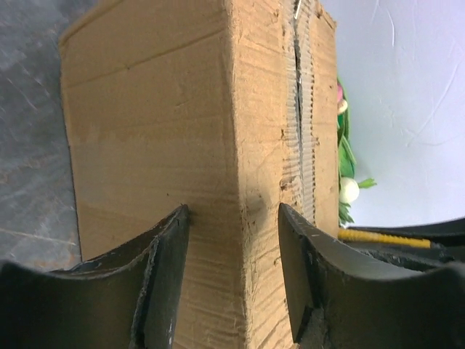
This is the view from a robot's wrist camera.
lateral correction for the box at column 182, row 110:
left
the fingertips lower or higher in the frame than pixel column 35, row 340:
higher
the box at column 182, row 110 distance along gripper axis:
4.2 cm
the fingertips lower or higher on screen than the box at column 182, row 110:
lower
